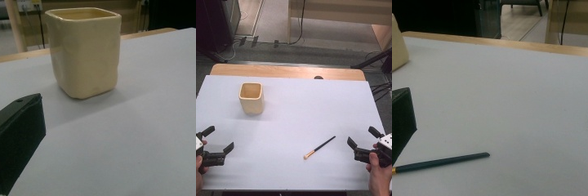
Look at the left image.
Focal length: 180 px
Seen from the camera, the cup at <84, 51> lies at a depth of 9 inches.
The depth at pixel <145, 146> is 8 inches.
Of pixel <33, 42> and pixel <172, 178>, the one farther from the camera is pixel <33, 42>.
From the viewpoint of this photo, pixel <103, 19> is 8 inches away.
Measured point to point, pixel <172, 178> and the cup at <84, 51> are 7 inches apart.
